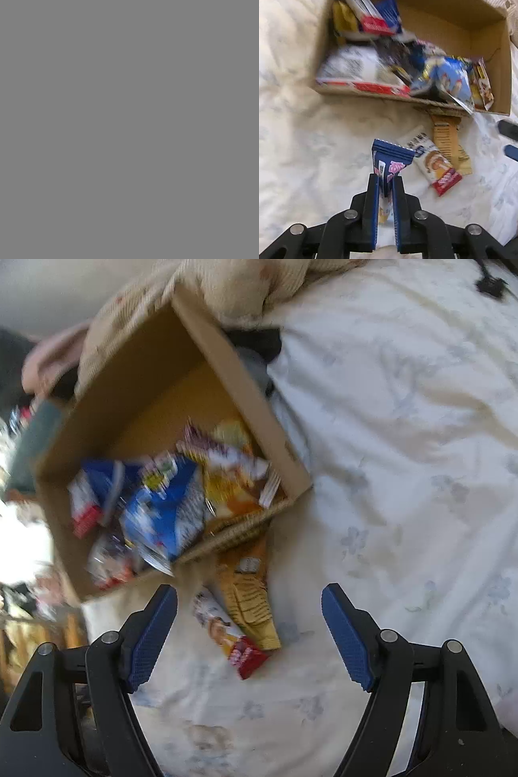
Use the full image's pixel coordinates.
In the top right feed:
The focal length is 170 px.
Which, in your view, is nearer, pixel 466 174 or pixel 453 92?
pixel 453 92

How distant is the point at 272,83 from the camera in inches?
8.09

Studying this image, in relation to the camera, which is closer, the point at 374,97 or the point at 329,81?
the point at 329,81

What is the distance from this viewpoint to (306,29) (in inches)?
10.06

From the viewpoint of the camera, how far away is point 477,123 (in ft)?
0.982

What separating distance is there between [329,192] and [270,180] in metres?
0.076

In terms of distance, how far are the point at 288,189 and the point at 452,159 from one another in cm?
22.1

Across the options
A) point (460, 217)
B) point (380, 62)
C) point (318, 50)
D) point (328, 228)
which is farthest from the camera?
point (460, 217)

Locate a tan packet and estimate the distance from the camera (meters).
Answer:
(448,140), 0.243 meters

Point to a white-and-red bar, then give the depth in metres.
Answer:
(436,168), 0.228 metres

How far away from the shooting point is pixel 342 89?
17.3 cm

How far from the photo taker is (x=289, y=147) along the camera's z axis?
7.40 inches

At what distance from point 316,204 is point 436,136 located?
18.7 cm

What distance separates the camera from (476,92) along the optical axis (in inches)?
9.96

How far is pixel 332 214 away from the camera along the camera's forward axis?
179mm

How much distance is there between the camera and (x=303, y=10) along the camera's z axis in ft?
0.881

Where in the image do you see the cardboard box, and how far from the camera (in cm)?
(504, 48), 22.5 cm

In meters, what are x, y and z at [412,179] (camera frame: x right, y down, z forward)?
(0.033, 0.067, 0.227)

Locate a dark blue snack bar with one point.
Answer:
(391, 159)

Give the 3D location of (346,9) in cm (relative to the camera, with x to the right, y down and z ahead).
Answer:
(-5.1, -15.3, 17.8)

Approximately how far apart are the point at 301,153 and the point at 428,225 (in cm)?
17.8
